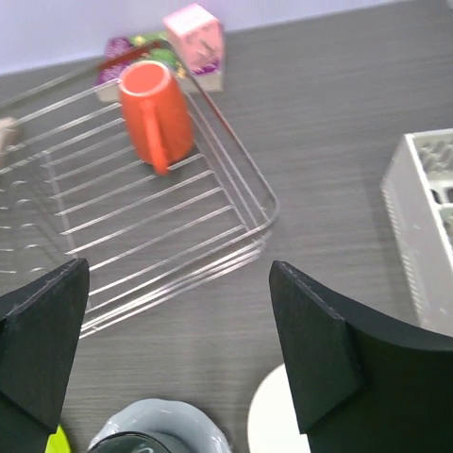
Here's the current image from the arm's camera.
- Want the orange mug located at <157, 117> closer to the image centre? Push it from which side, right or left? Return JSON.
- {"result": "left"}
- If this photo were printed on thin paper and viewed from the printed side, on which side would the orange mug located at <157, 117> be: left or right? Return JSON.
- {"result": "left"}
